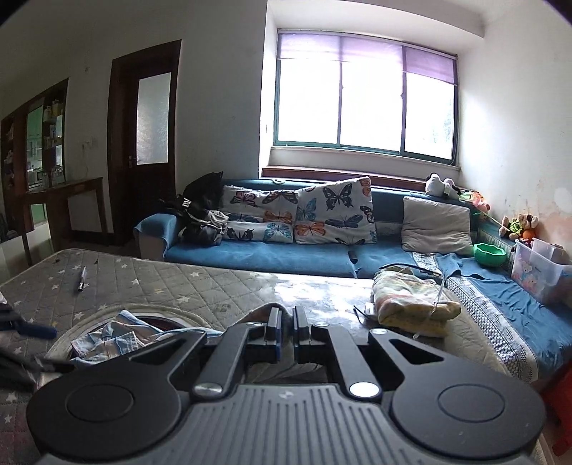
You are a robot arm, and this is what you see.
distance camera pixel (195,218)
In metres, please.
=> 1.66 m
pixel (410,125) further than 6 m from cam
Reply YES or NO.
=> NO
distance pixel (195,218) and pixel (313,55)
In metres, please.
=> 2.18 m
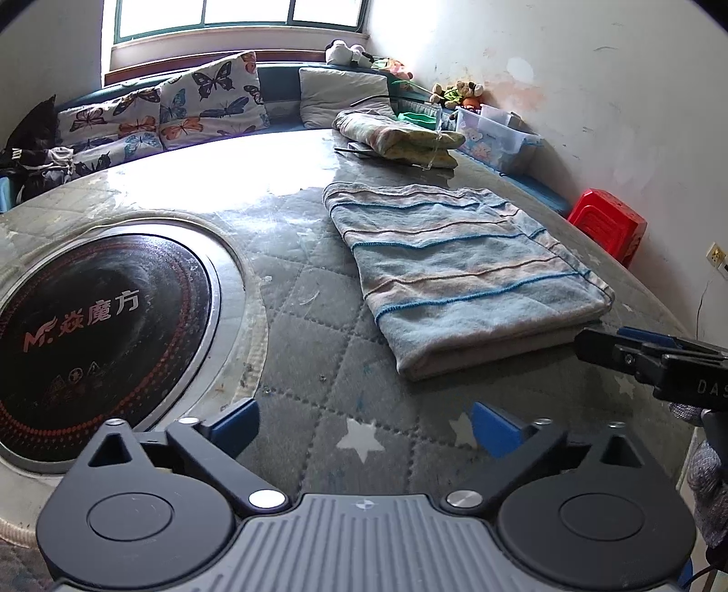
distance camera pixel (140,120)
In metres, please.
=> 1.17 m
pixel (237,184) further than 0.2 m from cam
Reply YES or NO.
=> YES
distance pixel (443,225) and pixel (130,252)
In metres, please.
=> 0.29 m
